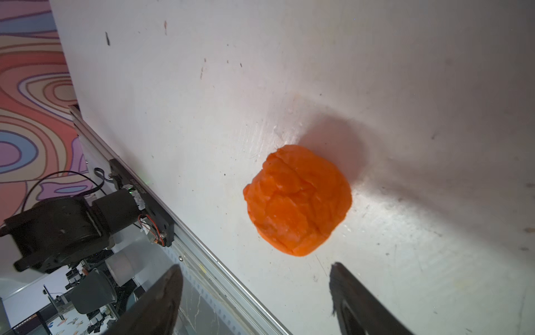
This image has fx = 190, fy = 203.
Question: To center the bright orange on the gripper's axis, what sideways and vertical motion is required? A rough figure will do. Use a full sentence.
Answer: The planar move that aligns the end effector with the bright orange is 18 mm to the right and 36 mm up.

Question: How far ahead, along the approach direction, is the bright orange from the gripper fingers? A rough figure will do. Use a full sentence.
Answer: Moving straight along its axis, the tool tip reaches the level of the bright orange after 14 mm.

